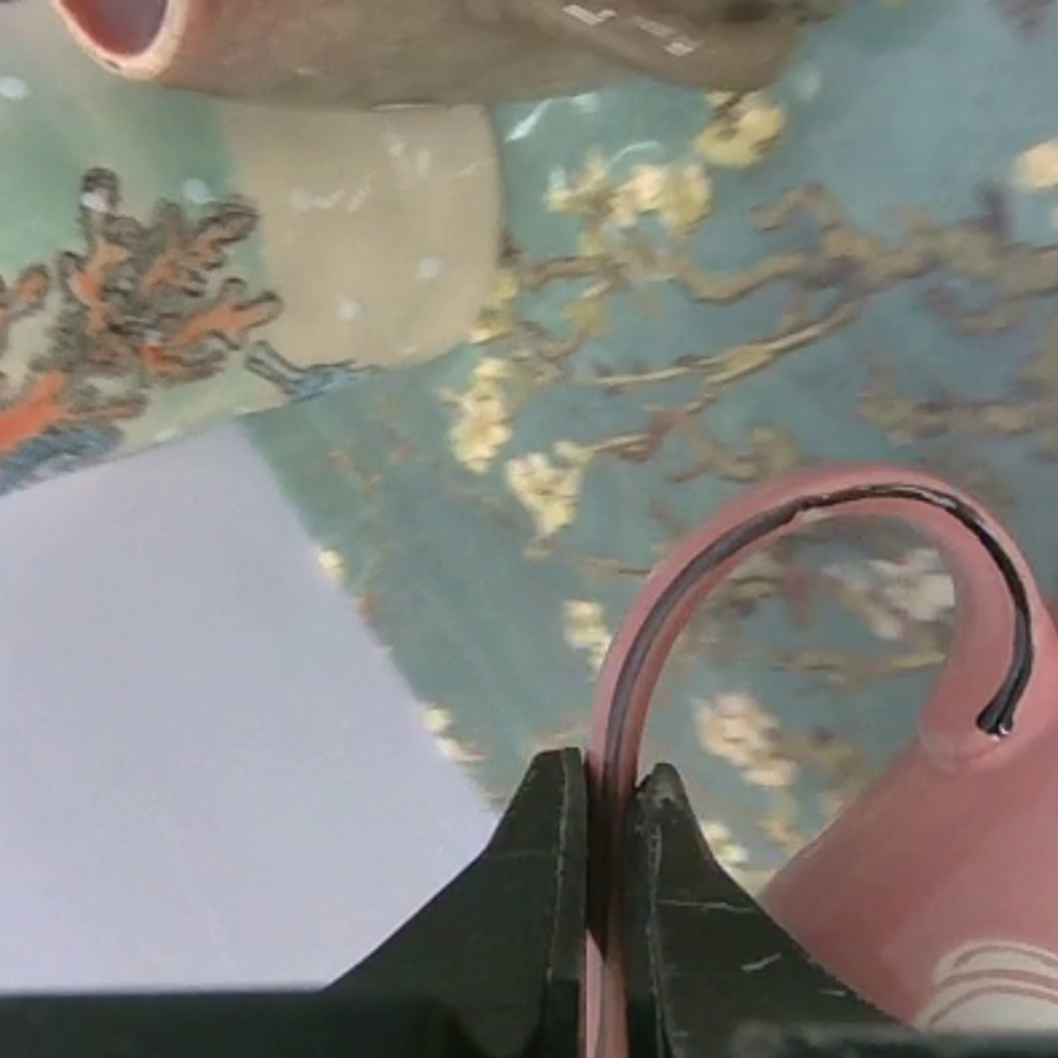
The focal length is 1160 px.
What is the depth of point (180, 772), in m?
0.29
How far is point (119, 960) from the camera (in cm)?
26.7
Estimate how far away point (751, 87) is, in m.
0.18
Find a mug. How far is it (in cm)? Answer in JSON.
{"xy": [314, 52], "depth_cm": 14.1}
